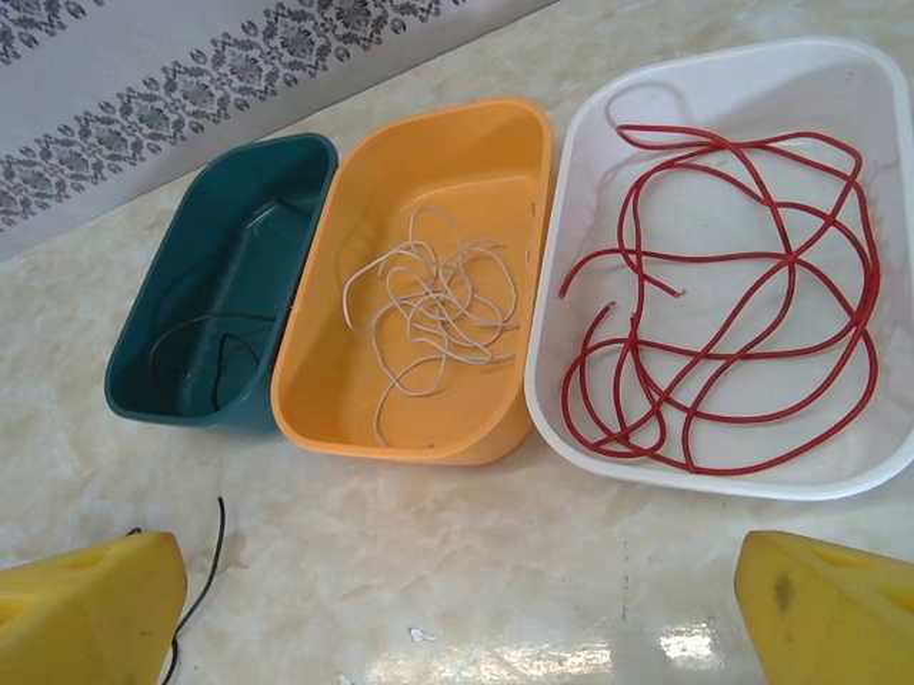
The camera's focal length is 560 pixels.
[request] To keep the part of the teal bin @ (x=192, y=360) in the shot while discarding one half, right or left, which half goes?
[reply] right
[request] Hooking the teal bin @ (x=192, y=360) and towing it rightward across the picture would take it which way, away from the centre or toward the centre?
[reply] toward the centre
